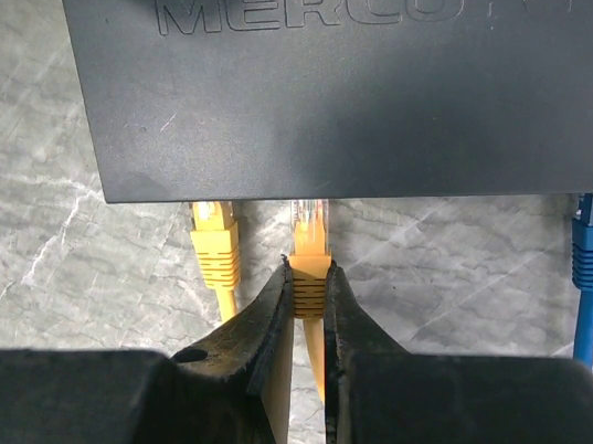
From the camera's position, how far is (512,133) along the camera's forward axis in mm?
105

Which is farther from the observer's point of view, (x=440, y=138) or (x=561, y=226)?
(x=561, y=226)

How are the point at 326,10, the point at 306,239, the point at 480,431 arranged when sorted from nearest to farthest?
the point at 480,431 < the point at 326,10 < the point at 306,239

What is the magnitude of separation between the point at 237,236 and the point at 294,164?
0.146ft

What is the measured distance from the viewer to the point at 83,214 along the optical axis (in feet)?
0.533

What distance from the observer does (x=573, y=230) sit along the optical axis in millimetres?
131

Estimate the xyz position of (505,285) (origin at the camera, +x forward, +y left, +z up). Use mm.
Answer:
(148, -73, -22)

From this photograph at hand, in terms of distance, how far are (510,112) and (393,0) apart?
3.9 cm

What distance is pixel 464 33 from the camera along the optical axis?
100mm

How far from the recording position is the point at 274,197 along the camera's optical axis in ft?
0.388

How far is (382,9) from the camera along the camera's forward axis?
10.0 centimetres

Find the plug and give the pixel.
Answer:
[309, 236]

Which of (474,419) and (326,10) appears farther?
(326,10)

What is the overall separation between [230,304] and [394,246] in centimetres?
6.0

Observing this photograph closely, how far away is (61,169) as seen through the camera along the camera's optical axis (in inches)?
6.21

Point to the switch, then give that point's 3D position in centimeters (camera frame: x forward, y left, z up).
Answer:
[340,104], at (10.8, -1.1, 2.9)

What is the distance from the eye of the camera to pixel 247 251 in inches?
6.22

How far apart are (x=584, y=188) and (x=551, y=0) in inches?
1.85

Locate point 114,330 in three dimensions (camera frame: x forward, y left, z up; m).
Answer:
(0.179, 0.073, -0.044)
